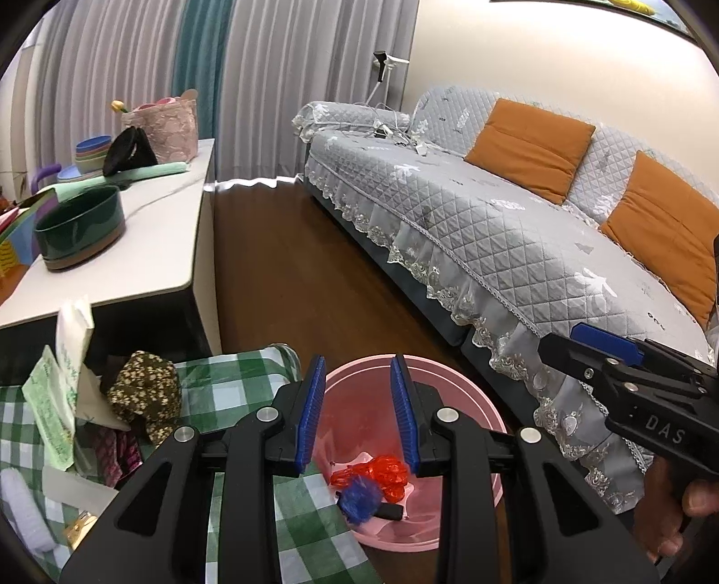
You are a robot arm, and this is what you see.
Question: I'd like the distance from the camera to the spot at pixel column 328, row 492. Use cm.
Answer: It's 18 centimeters away.

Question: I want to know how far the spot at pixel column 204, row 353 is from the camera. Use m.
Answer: I'd say 0.27 meters.

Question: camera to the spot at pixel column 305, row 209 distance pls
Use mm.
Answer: The camera is 1464 millimeters from the spot at pixel column 305, row 209.

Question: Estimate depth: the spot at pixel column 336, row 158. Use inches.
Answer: Around 43 inches.

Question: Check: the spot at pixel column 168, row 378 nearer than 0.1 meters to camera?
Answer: no

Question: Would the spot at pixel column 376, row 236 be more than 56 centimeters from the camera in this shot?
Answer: yes

